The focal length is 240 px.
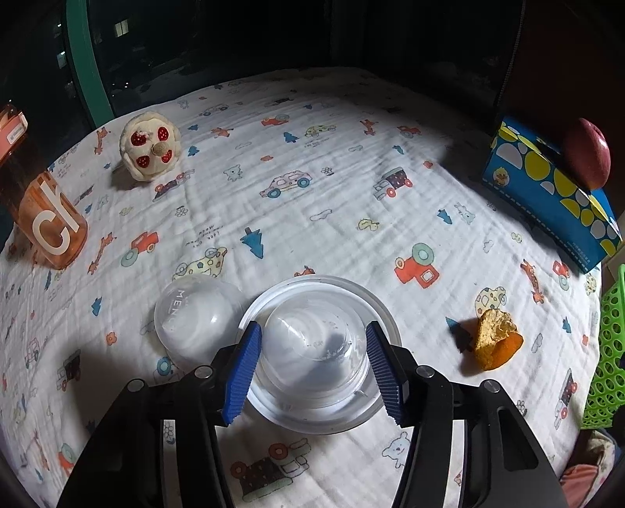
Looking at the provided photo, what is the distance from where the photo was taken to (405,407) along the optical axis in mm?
65

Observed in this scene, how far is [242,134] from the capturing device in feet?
0.926

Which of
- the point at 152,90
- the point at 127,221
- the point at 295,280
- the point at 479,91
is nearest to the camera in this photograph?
the point at 295,280

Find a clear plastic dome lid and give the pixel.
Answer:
[312, 351]

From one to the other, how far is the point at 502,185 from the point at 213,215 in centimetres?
32.7

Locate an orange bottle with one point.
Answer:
(43, 210)

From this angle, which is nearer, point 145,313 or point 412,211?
point 145,313

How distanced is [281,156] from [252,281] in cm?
15.6

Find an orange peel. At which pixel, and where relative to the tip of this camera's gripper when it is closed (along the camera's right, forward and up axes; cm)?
(493, 338), offset (12.1, -1.0, -1.3)

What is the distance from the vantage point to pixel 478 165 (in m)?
0.259

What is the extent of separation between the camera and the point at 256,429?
0.376 feet

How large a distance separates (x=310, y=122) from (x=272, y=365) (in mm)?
314

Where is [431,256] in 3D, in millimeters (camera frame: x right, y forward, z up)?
(97, 179, 7)

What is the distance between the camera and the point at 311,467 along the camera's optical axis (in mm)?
102

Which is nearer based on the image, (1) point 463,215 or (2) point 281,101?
(1) point 463,215

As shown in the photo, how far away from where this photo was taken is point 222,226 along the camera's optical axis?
0.639 feet

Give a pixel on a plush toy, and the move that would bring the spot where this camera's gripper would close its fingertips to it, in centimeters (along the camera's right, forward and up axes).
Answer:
(150, 144), offset (-17.5, 6.3, 16.6)

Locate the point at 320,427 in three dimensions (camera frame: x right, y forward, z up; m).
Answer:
(0.005, 0.105, -0.084)

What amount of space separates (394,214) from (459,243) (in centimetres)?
6.7

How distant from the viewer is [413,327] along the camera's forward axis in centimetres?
14.8

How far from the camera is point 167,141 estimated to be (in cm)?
21.4
